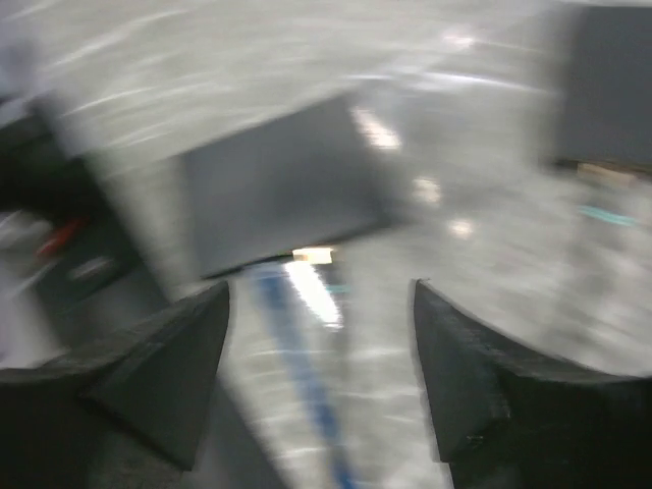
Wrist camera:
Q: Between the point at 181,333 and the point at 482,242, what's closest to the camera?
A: The point at 181,333.
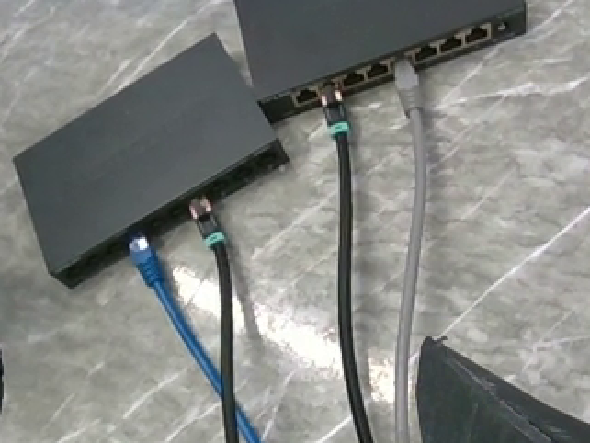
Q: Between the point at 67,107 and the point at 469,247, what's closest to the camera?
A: The point at 469,247.
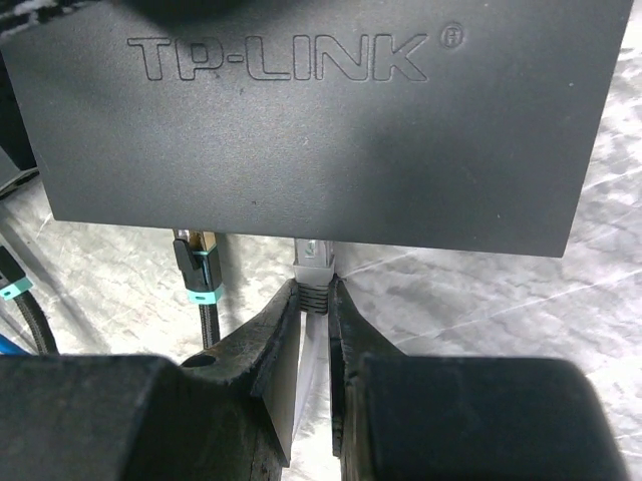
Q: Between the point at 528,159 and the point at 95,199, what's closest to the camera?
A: The point at 528,159.
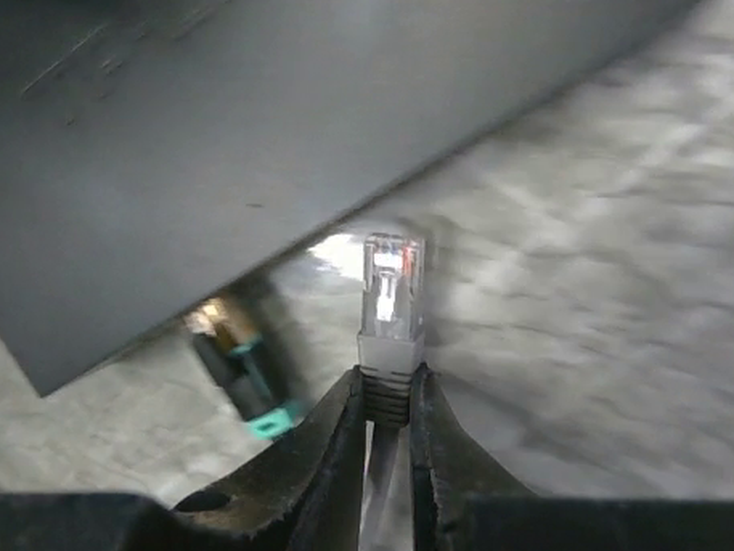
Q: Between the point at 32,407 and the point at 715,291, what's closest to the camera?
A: The point at 715,291.
